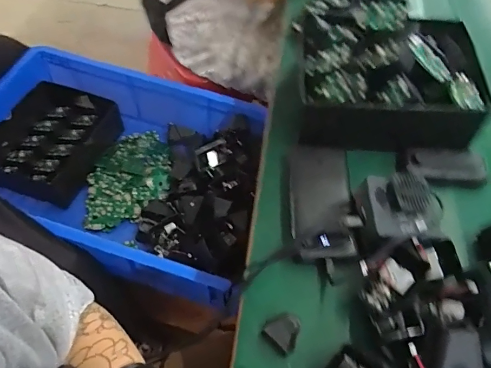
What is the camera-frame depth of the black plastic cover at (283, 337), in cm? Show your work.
Edges: (265, 321), (294, 349)
Real size across the view ≈ 4.1 cm
Apparent size = √((294 - 265)² + (349 - 321)²) = 40 px
Focal length ≈ 400 px
Distance = focal length · real size / apparent size = 400 · 4.1 / 40 = 41.0 cm
